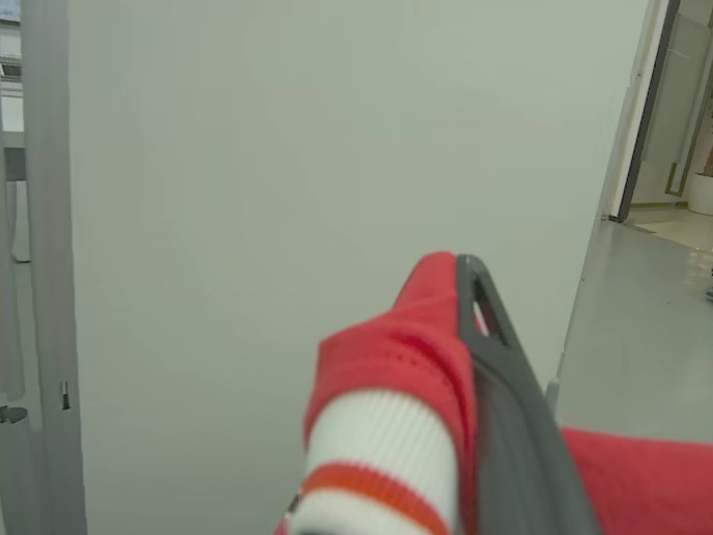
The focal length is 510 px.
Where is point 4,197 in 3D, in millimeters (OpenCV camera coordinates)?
(-326, -66, 513)

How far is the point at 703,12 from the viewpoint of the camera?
3.768 metres

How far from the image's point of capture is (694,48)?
3862mm

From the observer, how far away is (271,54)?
590mm

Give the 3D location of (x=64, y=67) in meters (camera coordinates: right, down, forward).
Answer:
(-0.271, -0.187, 0.501)

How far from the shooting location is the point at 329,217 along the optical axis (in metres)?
0.700

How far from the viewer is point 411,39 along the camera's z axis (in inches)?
26.47

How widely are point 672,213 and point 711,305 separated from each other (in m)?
1.953

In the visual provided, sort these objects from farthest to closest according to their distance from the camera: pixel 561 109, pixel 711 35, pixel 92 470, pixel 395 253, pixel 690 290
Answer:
pixel 711 35 → pixel 690 290 → pixel 561 109 → pixel 395 253 → pixel 92 470

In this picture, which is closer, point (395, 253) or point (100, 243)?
point (100, 243)

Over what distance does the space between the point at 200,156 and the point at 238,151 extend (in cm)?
4.3

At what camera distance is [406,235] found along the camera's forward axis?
0.781 metres

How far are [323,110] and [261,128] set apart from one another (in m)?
0.084

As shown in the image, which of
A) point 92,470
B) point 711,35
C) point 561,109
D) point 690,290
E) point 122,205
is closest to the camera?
point 122,205

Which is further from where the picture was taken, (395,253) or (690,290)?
(690,290)

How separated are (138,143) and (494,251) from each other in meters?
0.600

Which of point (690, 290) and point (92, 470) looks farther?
point (690, 290)

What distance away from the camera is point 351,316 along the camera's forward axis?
2.540 feet

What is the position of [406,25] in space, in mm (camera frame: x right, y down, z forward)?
(67, -325, 662)

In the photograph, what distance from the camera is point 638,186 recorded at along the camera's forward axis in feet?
13.919

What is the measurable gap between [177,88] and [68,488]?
477mm

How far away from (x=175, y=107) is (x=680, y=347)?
7.457ft

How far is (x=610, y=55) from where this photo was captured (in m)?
0.902
